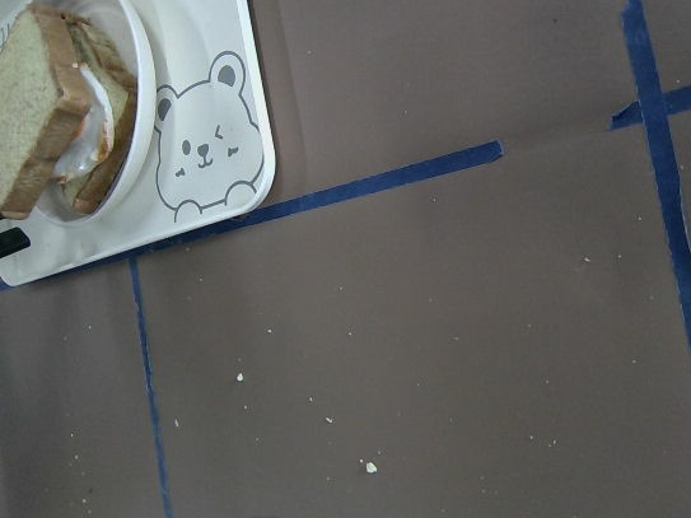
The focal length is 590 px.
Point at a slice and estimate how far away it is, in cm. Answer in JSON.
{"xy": [46, 94], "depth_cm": 41.0}
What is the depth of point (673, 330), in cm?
25.2
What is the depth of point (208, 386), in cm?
42.1
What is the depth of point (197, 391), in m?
0.427
